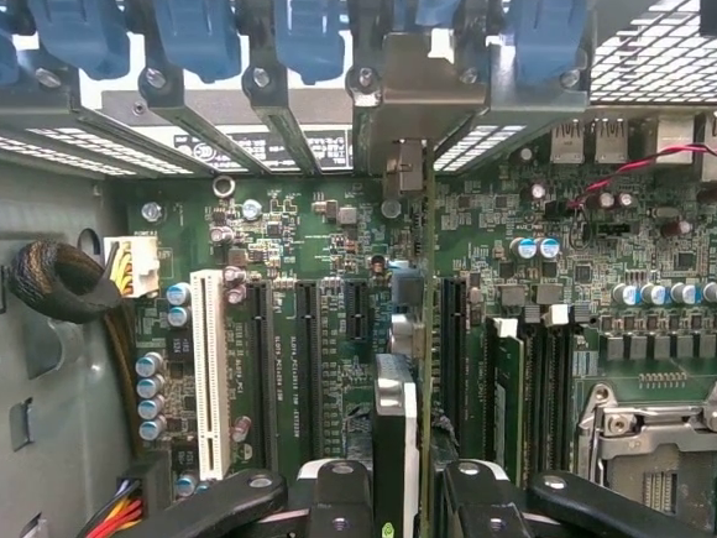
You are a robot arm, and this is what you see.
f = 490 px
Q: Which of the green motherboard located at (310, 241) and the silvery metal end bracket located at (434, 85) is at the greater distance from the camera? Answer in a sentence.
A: The green motherboard is the farther one.
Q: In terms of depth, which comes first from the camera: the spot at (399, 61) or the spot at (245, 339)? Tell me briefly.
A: the spot at (399, 61)
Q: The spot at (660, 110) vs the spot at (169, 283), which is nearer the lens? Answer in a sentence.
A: The spot at (660, 110) is nearer.
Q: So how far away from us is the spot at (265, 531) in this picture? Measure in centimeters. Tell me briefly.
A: Looks like 8.9 cm.
